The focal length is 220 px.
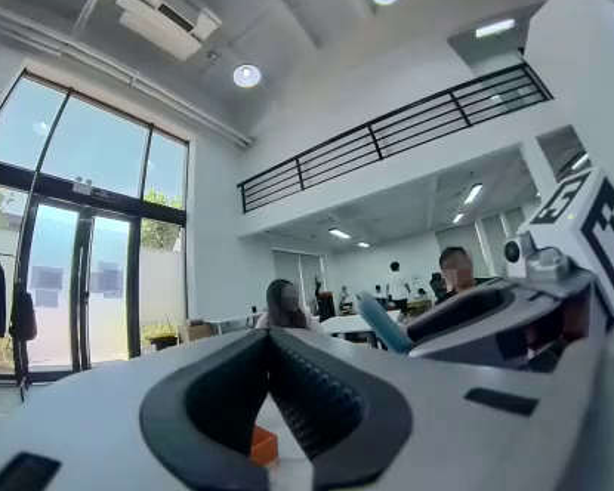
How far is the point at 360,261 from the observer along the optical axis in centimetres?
838.5

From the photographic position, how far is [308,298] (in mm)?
6935

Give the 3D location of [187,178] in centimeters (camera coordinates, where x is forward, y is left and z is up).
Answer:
(387.7, 235.8, 133.6)

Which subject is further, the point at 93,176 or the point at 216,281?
the point at 216,281

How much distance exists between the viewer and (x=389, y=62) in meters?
3.44

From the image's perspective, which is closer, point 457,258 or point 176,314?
point 457,258

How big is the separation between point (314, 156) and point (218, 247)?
100.51 inches

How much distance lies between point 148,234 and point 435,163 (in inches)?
184.08

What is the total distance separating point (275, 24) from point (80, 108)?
3.94 m

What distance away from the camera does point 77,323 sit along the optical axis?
1.93 m

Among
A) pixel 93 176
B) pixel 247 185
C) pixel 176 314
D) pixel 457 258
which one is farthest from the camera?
pixel 247 185

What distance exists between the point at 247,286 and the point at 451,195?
15.521 feet

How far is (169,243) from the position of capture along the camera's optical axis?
343.0 centimetres

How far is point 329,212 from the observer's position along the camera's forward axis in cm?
418.5

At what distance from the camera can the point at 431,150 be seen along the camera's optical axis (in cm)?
310.9

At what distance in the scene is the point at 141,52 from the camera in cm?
259.8

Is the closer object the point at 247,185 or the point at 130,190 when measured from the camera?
the point at 130,190

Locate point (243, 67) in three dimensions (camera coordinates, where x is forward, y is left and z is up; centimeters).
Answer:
(310.8, 101.6, 314.9)

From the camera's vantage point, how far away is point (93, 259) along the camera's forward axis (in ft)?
7.44

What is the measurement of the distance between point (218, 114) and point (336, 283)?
22.932ft

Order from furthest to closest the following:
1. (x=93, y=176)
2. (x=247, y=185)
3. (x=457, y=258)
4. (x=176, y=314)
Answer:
(x=247, y=185) > (x=176, y=314) > (x=93, y=176) > (x=457, y=258)

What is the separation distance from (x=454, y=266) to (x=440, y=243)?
7.21 metres

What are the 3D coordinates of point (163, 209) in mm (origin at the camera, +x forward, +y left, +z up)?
(3347, 2492, 614)
